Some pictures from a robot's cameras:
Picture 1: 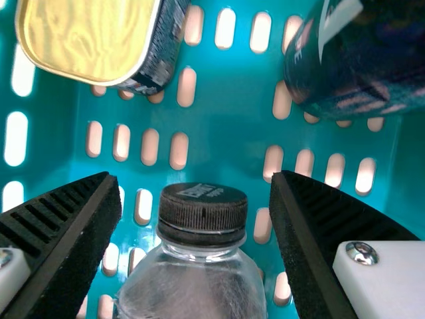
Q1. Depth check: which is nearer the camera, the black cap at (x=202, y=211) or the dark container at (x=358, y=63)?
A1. The dark container

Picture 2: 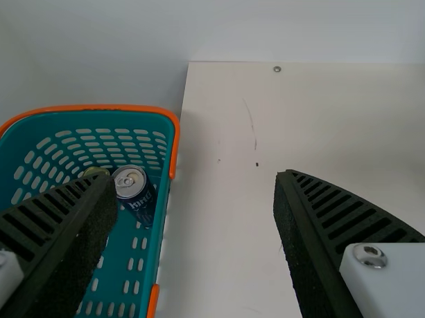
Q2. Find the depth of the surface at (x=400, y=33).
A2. 44.2cm

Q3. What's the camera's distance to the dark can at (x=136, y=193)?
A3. 38.5cm

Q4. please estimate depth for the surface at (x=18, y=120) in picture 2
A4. 40.4cm

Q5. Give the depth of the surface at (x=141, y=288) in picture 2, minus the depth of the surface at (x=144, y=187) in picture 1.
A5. 30.5cm

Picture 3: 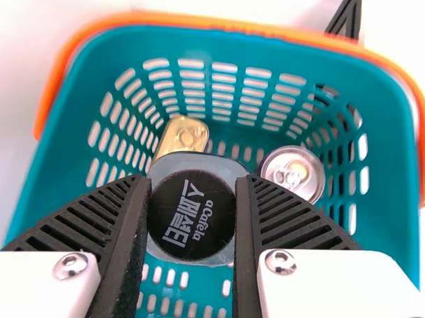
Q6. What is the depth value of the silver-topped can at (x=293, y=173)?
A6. 22.7cm

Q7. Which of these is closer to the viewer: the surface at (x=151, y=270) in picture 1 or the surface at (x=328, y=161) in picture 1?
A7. The surface at (x=151, y=270) in picture 1

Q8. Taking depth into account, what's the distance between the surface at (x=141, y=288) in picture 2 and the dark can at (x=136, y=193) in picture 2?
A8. 18.8cm

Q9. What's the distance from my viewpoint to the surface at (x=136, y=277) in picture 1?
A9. 10.9cm

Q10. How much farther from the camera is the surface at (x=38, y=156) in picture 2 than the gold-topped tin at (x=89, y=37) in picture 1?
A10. 33.9cm

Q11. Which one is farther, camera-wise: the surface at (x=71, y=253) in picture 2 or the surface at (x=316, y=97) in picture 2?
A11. The surface at (x=316, y=97) in picture 2

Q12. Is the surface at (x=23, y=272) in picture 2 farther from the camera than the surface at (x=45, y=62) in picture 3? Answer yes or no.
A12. No

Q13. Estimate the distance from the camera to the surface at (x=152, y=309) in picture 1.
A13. 9.6cm

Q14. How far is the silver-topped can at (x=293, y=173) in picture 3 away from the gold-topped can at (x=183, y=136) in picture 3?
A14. 16.2cm

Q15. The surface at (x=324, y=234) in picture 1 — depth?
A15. 8.0cm

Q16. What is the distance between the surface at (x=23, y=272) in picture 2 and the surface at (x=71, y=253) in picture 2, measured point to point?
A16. 1.3cm

